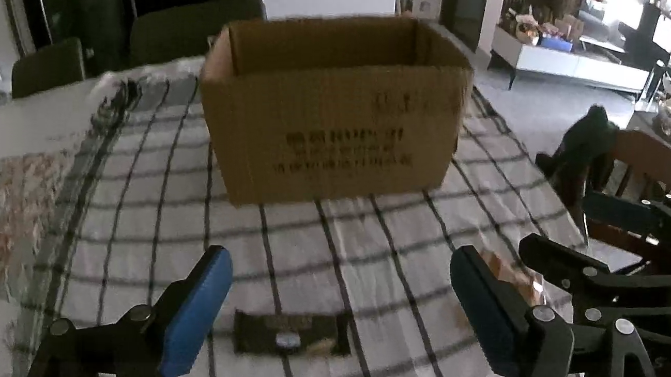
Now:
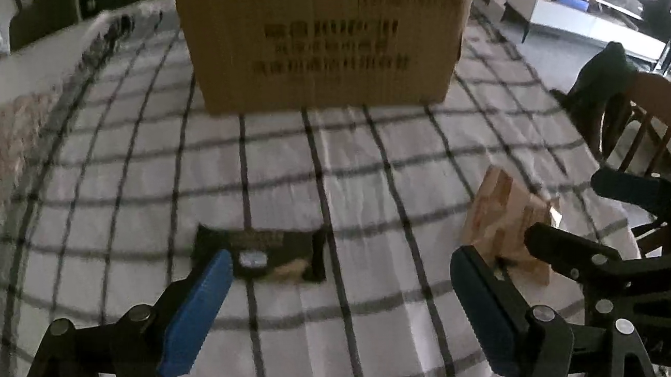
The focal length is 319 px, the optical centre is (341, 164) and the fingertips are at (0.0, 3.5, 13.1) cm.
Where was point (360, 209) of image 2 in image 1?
[373, 293]
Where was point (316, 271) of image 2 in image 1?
[341, 347]
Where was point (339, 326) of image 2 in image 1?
out of view
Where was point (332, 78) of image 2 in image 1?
[344, 175]
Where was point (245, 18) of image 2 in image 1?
[268, 126]
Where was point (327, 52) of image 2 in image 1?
[341, 155]
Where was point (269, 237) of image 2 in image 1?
[299, 321]
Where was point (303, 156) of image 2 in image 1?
[321, 246]
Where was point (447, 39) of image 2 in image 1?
[446, 139]
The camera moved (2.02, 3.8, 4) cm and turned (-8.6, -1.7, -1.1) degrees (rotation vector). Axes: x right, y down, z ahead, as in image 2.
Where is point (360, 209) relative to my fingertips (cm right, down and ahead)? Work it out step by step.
In image 1: (373, 293)
Lens distortion: too large to triangulate
Depth ~ 22.8 cm
Right of the camera = (x - centre x) * depth / focal length = (360 - 341) * 22.8 / 319 = 1.4 cm
Down from the camera = (y - centre y) * depth / focal length = (209 - 164) * 22.8 / 319 = 3.2 cm
Offset = (right, down, depth) - fingertips = (1.4, 3.2, 22.8) - (0.0, 3.5, 13.1) = (1.4, -0.3, 9.7) cm
Is that point where the fingertips would close? no
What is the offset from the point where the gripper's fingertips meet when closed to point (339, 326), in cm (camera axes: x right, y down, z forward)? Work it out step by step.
In image 1: out of view, so can't triangulate
Depth ~ 17.4 cm
Right of the camera ~ -0.1 cm
Down from the camera ~ 9.7 cm
Offset = (right, down, depth) - fingertips = (-0.1, 9.7, 17.4) - (0.0, 3.5, 13.1) = (-0.1, 6.2, 4.3) cm
Is that point where the fingertips would close? no
